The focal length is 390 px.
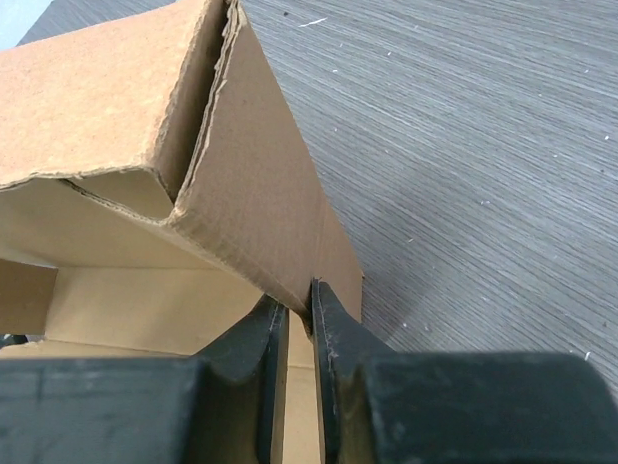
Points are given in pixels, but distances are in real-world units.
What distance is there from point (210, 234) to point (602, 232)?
0.696 feet

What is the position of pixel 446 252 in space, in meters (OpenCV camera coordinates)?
(0.080, 0.012, 0.230)

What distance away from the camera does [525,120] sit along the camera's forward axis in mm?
238

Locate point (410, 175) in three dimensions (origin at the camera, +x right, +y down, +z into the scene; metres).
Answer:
(0.065, -0.036, 0.254)

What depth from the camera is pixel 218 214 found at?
0.082 metres

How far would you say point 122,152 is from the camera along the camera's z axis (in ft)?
0.238

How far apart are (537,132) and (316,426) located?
214mm

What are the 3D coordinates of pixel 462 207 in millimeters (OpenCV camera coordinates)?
(92, -15, 235)

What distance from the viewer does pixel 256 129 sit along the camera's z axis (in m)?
0.101

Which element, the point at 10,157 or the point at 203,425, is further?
the point at 10,157

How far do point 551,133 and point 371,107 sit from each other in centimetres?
11.5

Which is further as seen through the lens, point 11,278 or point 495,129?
point 11,278

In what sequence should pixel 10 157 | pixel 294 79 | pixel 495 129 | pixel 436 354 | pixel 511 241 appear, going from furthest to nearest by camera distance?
pixel 294 79 → pixel 495 129 → pixel 511 241 → pixel 10 157 → pixel 436 354

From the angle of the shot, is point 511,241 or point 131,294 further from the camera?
point 131,294

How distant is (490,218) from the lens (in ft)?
0.745

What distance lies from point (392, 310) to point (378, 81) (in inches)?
6.56

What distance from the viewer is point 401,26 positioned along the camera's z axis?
0.976ft

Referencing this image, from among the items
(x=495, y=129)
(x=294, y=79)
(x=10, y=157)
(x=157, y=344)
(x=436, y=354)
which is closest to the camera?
(x=436, y=354)

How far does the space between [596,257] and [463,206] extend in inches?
2.79

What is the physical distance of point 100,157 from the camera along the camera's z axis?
0.074m

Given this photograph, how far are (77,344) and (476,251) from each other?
29.6 centimetres

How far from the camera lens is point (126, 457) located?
0.095ft

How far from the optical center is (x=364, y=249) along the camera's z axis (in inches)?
9.83
